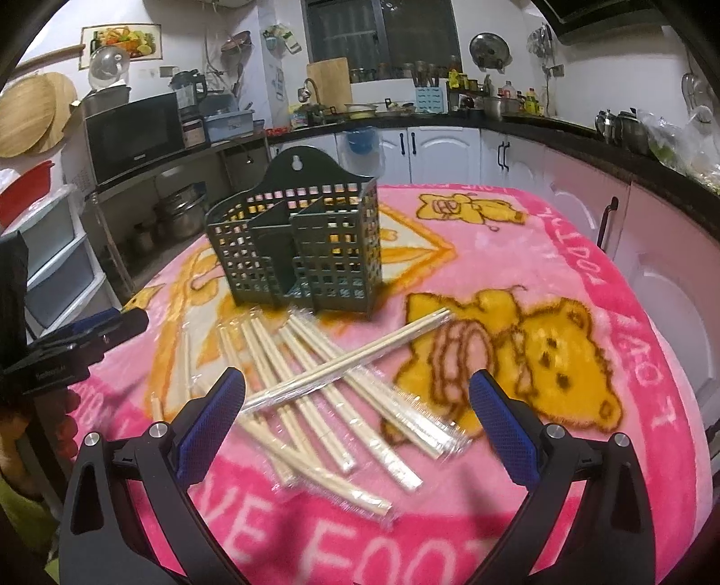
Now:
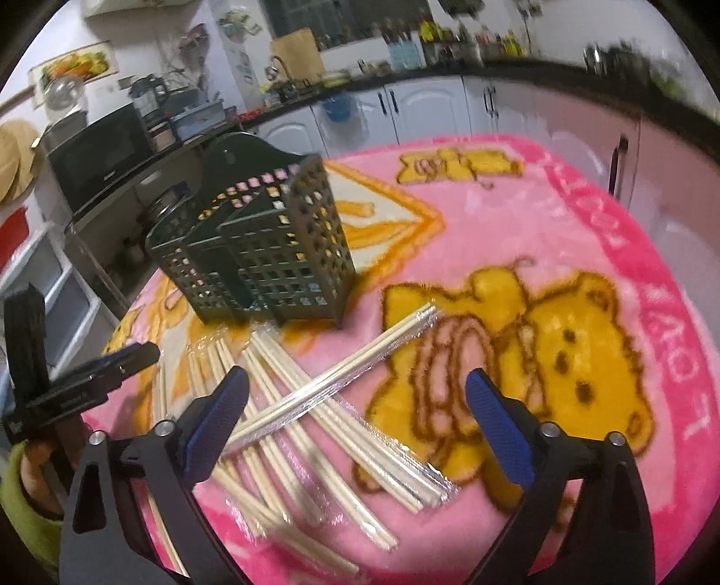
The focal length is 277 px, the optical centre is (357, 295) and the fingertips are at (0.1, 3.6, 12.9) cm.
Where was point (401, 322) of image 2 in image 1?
[422, 319]
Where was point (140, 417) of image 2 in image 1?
[158, 380]
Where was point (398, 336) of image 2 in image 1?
[420, 328]
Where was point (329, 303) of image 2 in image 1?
[365, 297]
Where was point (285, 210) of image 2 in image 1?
[354, 213]
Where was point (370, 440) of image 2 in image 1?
[398, 400]
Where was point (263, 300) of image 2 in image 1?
[307, 288]
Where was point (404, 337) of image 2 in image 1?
[424, 329]
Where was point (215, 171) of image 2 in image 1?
[277, 173]
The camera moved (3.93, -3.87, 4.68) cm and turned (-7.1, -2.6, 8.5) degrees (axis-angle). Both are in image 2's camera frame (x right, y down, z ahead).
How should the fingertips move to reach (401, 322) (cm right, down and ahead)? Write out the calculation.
Same point in image 1: (422, 319)
Lens distortion: small
Corrected for the turn = (422, 319) rotated by (7.1, 2.6, -8.5) degrees = (436, 274)
Shift in y = 274 - 322 = -48 px
Pixels from centre = 274 - 295 = -21 px
Depth = (focal length * move down - pixels from centre * move ahead) / shift = (277 * (-3.87) - (-21) * 4.68) / (-48) = (-1071.99 - (-98.28)) / (-48) = -973.71 / (-48) = 20.3 cm
Right of the camera = (x - centre x) * depth / focal length = (401 - 357) * 20.3 / 277 = 3.2 cm
Down from the camera = (y - centre y) * depth / focal length = (322 - 295) * 20.3 / 277 = 2.0 cm
Offset = (right, down, depth) - fingertips = (3.2, 2.0, 20.3) - (0.1, 3.6, 12.9) = (3.1, -1.6, 7.4) cm
Between the fingers? no
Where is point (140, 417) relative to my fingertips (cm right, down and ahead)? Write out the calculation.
Same point in image 1: (158, 380)
Lens distortion: too large to triangulate
Depth by eye ~ 20.3 cm
Right of the camera ~ -22.9 cm
Down from the camera ~ 12.9 cm
Offset = (right, down, depth) - fingertips = (-22.9, 12.9, 20.3) - (0.1, 3.6, 12.9) = (-23.0, 9.3, 7.4) cm
Between the fingers? no
